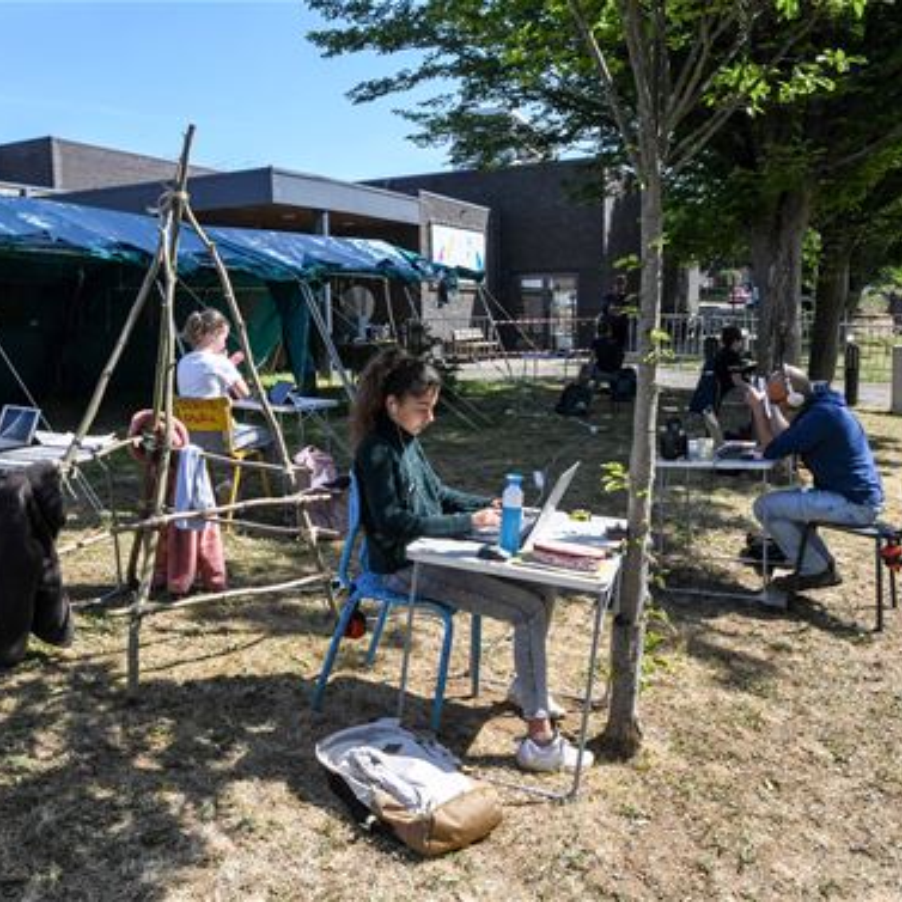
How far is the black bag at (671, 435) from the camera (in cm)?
585.5
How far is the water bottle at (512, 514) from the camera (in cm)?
341.8
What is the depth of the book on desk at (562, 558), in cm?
337.3
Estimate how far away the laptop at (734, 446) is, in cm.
582.0
